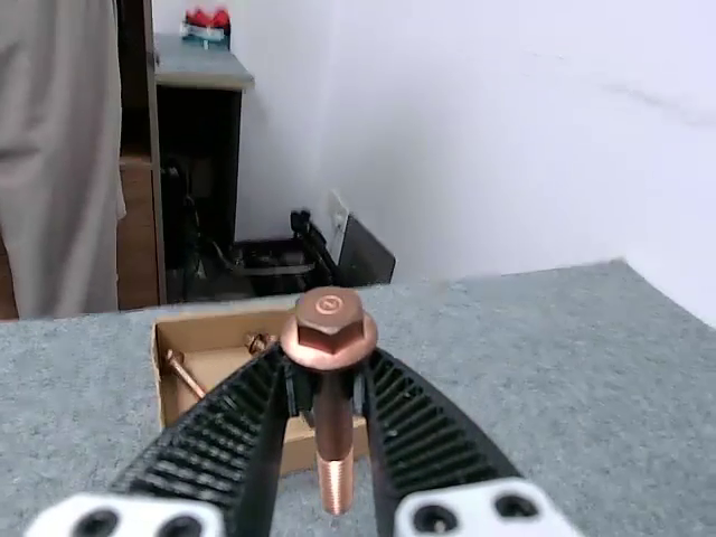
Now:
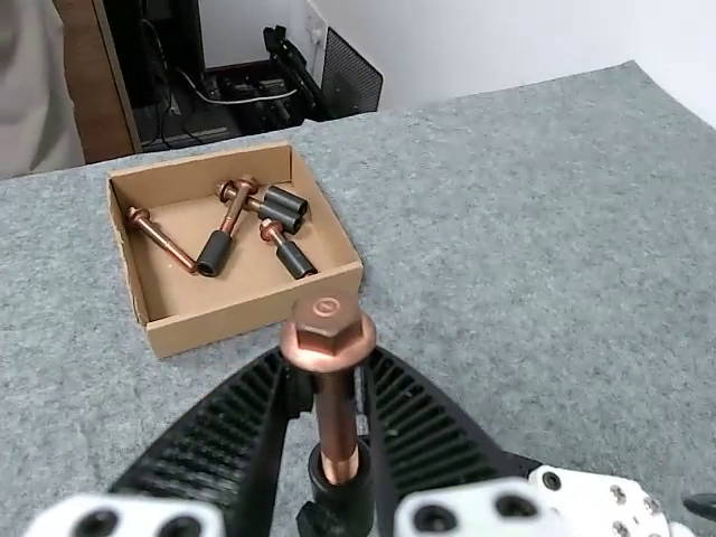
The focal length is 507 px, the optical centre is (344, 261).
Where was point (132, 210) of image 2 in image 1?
[170, 353]
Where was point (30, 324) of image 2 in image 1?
[56, 455]
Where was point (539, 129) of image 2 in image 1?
[541, 310]
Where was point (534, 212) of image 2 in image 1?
[540, 384]
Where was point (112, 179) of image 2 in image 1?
[158, 324]
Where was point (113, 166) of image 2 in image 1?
[157, 313]
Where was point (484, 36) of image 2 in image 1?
[488, 231]
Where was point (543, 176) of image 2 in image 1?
[547, 352]
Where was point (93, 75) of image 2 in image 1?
[137, 238]
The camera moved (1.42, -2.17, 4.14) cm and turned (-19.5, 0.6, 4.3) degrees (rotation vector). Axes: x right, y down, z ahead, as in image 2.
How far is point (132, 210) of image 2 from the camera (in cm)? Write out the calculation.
Match in image 1: (170, 353)
Lens distortion: small
Corrected for the turn = (170, 353) rotated by (19.5, -0.6, -4.3) degrees = (166, 192)
Parallax in x = 166 − 132 = 34 px
Pixels from centre = 166 − 344 = -178 px
Depth = (focal length × move right − pixels from centre × move ahead) ÷ parallax = (507 × 1.42 − (-178) × 4.14) ÷ 34 = (719.94 − (-736.92)) ÷ 34 = 1456.86 ÷ 34 = 42.8 cm
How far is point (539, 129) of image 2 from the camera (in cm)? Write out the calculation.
Match in image 1: (541, 310)
Lens distortion: small
Corrected for the turn = (541, 310) rotated by (19.5, -0.6, -4.3) degrees = (537, 120)
Parallax in y = 120 − 129 = -9 px, too small to triangulate
Depth by eye ≈ 57.2 cm
